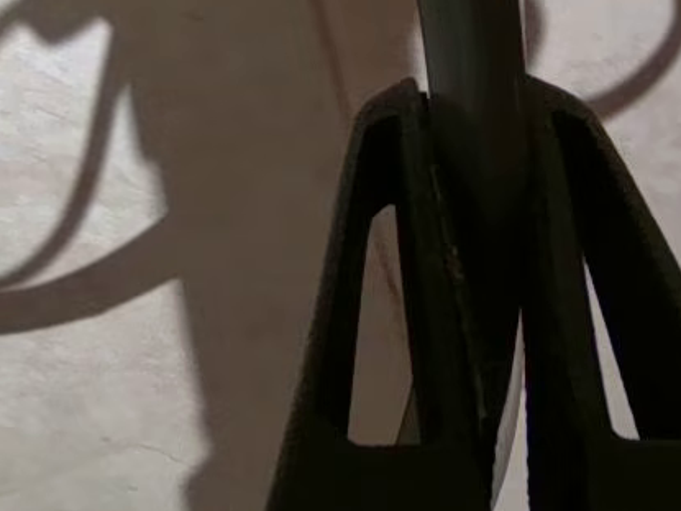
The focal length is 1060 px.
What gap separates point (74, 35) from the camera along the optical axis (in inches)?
11.06

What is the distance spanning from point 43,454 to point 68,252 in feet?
0.277

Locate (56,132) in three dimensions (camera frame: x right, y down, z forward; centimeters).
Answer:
(-8.0, -3.5, 29.9)

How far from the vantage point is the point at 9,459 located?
368 mm

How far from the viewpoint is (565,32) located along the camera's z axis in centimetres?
30.4

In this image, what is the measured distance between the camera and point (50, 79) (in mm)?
288

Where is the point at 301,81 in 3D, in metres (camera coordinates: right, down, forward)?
(-0.011, -0.050, 0.298)

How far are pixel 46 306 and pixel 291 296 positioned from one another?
76 mm

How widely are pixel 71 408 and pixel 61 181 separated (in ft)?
0.287

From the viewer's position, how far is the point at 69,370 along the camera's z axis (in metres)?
0.349

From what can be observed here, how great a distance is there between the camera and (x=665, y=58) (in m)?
0.315

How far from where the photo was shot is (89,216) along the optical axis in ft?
1.039

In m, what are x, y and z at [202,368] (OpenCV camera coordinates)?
(-0.045, 0.037, 0.357)

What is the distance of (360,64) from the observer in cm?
29.7

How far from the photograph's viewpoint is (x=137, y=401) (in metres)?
0.362
